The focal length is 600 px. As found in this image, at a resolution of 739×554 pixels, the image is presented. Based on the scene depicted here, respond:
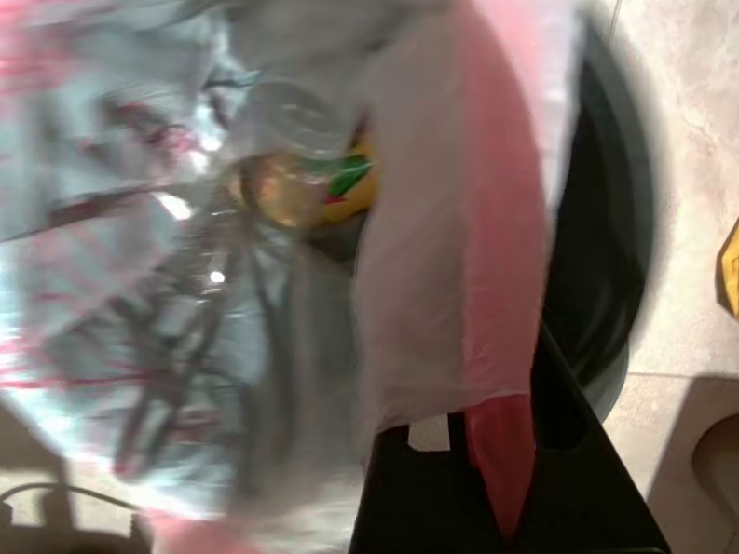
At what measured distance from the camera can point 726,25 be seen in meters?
0.473

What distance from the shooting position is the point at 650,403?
59.3 centimetres

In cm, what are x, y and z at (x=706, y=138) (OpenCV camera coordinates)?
(29.4, -12.2, 50.3)

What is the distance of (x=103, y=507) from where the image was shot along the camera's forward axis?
61.3 cm

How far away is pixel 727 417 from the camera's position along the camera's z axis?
0.604m

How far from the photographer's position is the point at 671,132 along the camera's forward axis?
501 millimetres

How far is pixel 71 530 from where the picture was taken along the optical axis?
617mm

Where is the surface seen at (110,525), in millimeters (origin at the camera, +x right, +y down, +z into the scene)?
(-259, 250, 618)

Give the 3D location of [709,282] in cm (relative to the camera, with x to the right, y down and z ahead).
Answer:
(32.3, 0.5, 54.8)

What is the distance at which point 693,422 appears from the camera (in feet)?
1.984

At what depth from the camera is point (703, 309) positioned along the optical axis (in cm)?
55.8

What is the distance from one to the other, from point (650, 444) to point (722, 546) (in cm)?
19.1

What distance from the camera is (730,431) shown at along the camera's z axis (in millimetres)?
588
